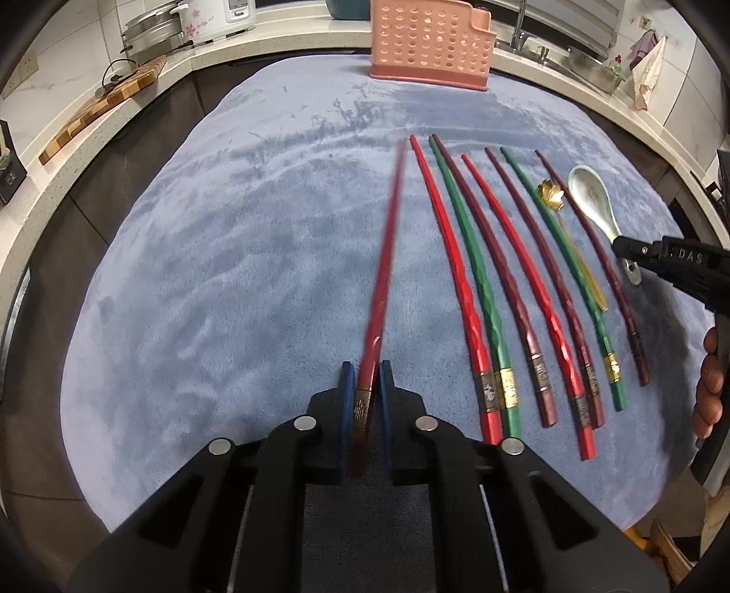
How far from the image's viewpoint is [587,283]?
14.9 cm

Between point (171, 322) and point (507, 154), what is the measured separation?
0.960ft

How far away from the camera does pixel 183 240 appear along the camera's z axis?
15.3 centimetres

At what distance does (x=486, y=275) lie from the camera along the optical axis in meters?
0.149

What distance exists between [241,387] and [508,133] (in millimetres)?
330

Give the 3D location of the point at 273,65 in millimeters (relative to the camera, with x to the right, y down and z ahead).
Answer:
(-182, -454, 391)

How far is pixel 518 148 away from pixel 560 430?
254mm

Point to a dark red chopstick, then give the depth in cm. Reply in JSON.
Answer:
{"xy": [382, 283], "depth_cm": 14.5}

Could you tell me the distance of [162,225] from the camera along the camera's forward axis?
161mm

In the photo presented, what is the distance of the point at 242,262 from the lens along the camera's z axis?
0.484 feet

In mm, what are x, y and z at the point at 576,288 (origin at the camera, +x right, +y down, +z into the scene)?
(143, -5, 151)

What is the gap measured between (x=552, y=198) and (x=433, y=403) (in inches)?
7.37

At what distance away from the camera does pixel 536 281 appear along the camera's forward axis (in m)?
0.146

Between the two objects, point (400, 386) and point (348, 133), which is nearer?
point (400, 386)

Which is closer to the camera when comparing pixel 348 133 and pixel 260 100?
pixel 348 133

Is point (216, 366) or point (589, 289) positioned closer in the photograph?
point (216, 366)

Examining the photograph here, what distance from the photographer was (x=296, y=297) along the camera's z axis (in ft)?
0.458

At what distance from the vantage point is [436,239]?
162mm
